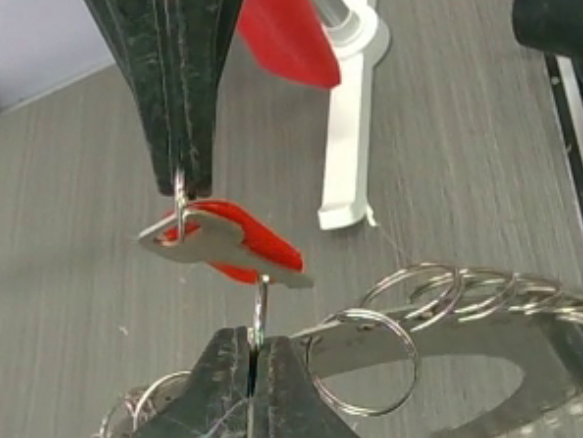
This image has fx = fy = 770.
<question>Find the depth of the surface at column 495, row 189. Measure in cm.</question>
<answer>56.6 centimetres</answer>
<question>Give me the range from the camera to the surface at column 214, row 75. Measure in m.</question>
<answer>0.171 metres</answer>
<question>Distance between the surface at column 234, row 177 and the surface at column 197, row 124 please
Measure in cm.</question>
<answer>52.6 centimetres</answer>
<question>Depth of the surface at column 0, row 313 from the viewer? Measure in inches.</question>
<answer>30.5 inches</answer>
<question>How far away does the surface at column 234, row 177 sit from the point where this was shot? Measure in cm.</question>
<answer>69.7 centimetres</answer>
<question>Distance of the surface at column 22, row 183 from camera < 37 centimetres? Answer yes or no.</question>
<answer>no</answer>
